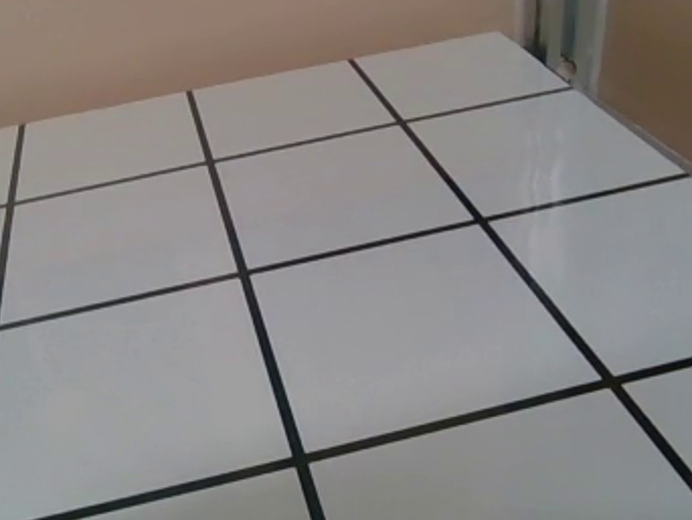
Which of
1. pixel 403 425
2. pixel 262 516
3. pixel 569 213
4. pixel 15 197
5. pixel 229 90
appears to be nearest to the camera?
pixel 262 516

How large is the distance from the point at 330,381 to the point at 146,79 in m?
0.284

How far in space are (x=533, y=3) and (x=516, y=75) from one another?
9.1cm

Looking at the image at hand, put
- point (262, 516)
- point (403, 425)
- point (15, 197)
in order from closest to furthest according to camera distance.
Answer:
point (262, 516)
point (403, 425)
point (15, 197)

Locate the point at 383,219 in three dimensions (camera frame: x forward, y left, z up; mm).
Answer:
(342, -15, 17)

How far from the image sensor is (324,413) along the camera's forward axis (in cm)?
25.2

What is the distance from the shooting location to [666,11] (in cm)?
44.2

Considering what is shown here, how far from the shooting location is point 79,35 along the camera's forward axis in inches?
17.85

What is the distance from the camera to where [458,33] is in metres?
0.519

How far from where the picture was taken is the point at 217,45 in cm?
47.9

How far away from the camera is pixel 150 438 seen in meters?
0.247

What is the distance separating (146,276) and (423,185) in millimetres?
130

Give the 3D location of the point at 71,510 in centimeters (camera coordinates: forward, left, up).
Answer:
(22.5, 8.0, -7.3)

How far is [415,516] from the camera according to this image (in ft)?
0.714

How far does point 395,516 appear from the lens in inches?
8.58

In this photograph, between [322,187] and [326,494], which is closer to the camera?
[326,494]

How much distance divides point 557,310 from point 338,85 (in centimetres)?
22.5

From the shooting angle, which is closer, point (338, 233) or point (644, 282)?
point (644, 282)

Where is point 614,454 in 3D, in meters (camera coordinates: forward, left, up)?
(0.232, -0.075, -0.055)

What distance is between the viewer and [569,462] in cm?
23.1

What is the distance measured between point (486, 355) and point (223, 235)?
0.129 m

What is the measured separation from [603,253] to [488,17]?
25.9cm

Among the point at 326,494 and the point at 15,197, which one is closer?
the point at 326,494
